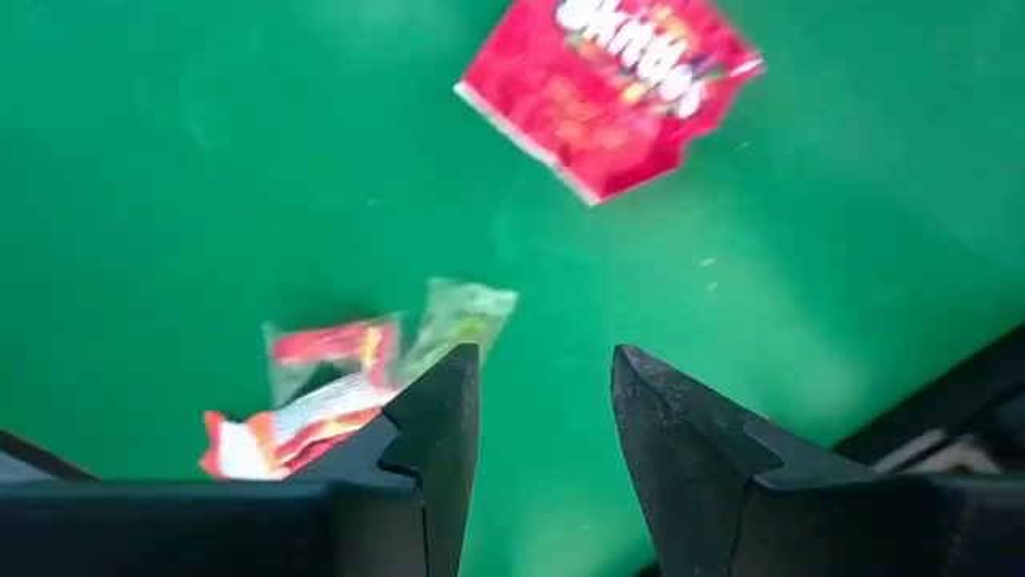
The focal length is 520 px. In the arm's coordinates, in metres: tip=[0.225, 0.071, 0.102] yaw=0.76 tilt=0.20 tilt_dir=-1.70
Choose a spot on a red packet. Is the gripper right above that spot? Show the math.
Red packet: at (602, 79)
Going straight down, the gripper lands at: (579, 207)
Offset right in the picture: about 0.005 m
Offset up in the picture: about 0.048 m
Picture right, in the arm's axes = (cos(yaw), sin(yaw)) = (cos(0.76), sin(0.76)) = (0.725, 0.689)
Picture up, in the arm's axes = (-sin(yaw), cos(yaw)) = (-0.689, 0.725)
Move = offset right * picture right + offset up * picture up = 0.005 * (0.725, 0.689) + 0.048 * (-0.689, 0.725) = (-0.029, 0.038) m
Goal = tip + move = (0.225, 0.071) + (-0.029, 0.038) = (0.196, 0.109) m
Distance to move = sqrt((-0.029)^2 + 0.038^2) = 0.048 m
Lined up (within 0.02 m)? 0.048 >= 0.02, so no
